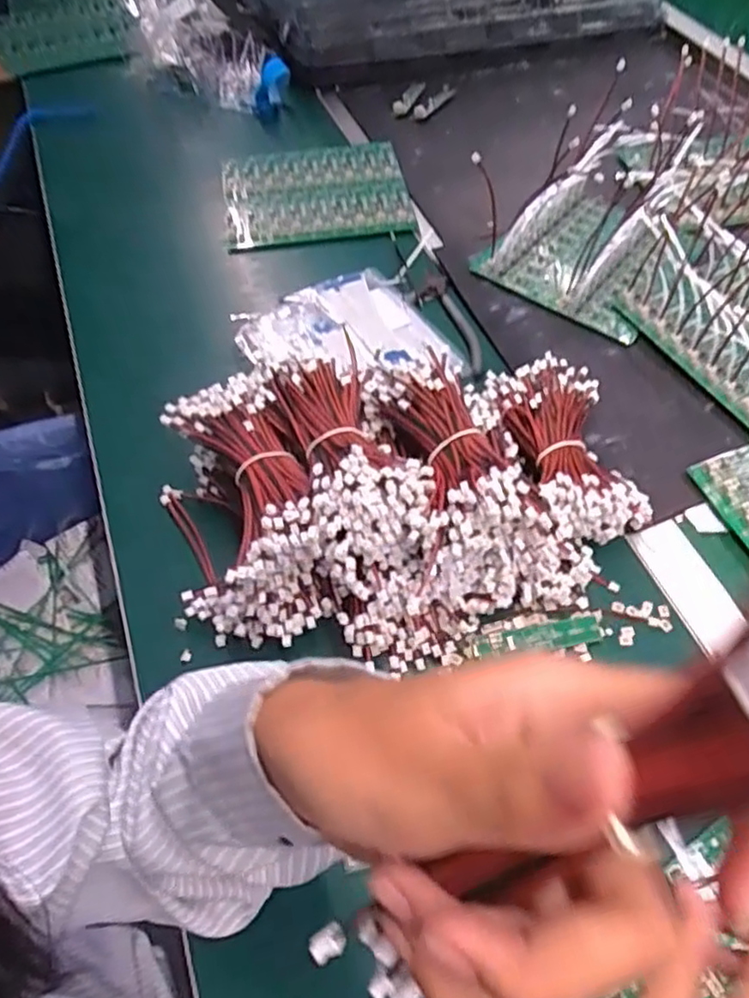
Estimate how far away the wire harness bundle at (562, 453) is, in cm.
49.9
